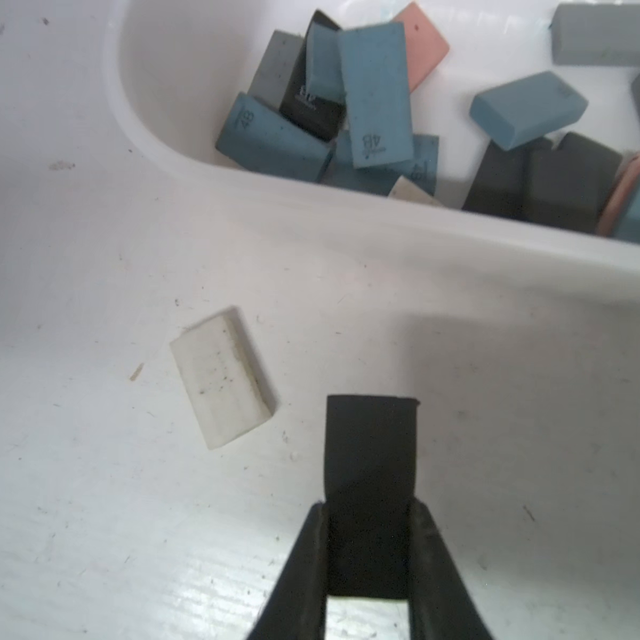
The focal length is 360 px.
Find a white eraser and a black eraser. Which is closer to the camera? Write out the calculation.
White eraser: at (222, 376), depth ≈ 14.3 cm
Black eraser: at (370, 444), depth ≈ 9.1 cm
Comparison: 9.1 < 14.3
Answer: black eraser
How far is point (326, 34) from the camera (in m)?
0.150
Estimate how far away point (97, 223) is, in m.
0.171
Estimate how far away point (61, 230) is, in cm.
17.2
